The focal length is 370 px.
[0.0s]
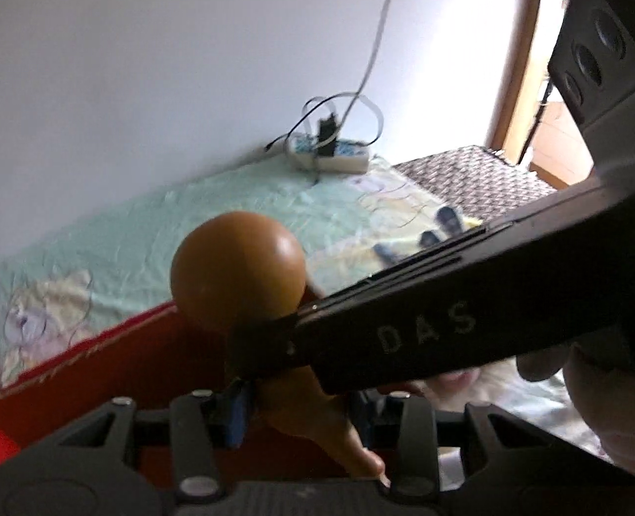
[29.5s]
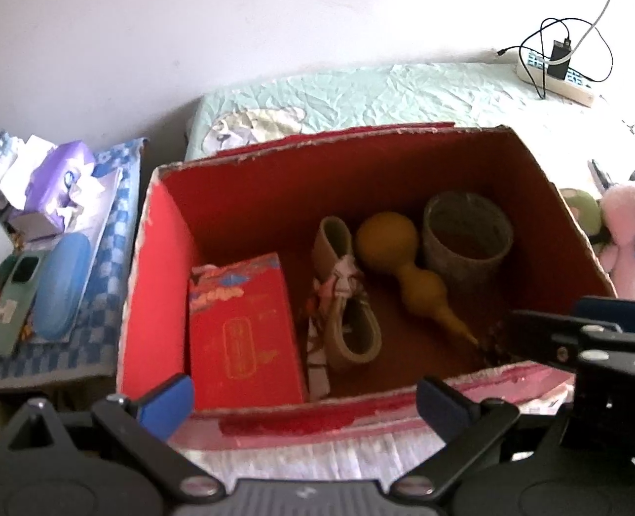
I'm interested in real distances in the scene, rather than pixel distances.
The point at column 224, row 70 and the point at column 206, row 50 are 52 mm apart.
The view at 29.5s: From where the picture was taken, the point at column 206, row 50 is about 539 mm away.
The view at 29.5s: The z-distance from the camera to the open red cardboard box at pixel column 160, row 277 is 246 mm.
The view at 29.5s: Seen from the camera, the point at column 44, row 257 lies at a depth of 410 mm.
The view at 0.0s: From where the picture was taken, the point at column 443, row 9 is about 795 mm away.
